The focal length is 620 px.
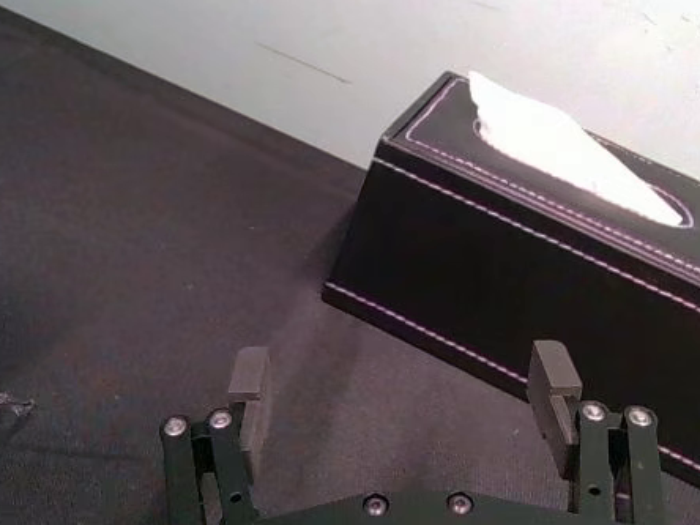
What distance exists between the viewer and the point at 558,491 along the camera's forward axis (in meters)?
0.265

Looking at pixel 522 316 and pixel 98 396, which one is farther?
pixel 522 316

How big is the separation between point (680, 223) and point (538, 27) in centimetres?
36.7

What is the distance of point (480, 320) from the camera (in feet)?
0.946

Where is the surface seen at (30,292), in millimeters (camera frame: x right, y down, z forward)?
(-135, 13, 264)

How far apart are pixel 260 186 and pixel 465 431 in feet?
0.629

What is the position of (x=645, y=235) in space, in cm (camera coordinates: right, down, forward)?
(12.7, -1.2, 26.3)

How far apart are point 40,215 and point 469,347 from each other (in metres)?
0.217

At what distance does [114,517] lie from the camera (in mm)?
203

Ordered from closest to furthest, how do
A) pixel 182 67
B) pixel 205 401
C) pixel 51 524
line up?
pixel 51 524 < pixel 205 401 < pixel 182 67

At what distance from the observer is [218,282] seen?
30.3 cm

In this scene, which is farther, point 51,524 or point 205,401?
point 205,401

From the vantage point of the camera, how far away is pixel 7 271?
0.269 meters

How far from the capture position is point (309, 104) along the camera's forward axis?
71.3cm

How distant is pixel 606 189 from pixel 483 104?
7.0 cm

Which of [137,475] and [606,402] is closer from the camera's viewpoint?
[137,475]

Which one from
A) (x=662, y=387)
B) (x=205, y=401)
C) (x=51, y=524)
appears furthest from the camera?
(x=662, y=387)

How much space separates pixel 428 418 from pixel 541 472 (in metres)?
0.054

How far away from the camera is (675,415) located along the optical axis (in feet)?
0.908

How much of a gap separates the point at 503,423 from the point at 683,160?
0.447 metres

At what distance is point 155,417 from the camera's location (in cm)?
23.6

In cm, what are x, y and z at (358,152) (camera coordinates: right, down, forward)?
(1.0, -12.9, 72.3)

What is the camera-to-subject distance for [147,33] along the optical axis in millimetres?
740
